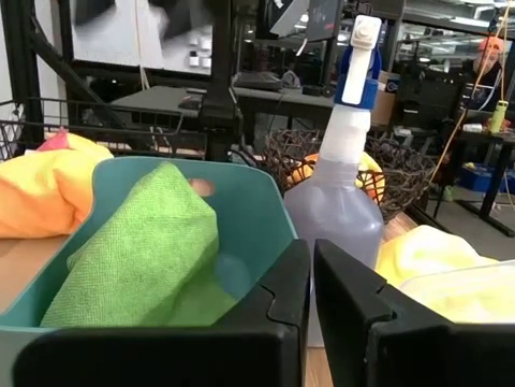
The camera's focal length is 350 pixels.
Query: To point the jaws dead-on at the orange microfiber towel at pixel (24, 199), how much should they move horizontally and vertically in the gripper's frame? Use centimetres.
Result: left 30.8 cm and down 8.8 cm
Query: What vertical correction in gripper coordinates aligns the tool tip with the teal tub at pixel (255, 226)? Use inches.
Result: down 4.5 in
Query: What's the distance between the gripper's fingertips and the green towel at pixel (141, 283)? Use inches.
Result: approximately 7.2 in
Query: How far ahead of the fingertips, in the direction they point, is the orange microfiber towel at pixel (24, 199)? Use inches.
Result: approximately 10.7 in
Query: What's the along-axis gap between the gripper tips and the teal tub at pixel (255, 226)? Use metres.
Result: approximately 0.257 m
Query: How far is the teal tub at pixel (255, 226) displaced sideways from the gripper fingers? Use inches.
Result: left 1.6 in
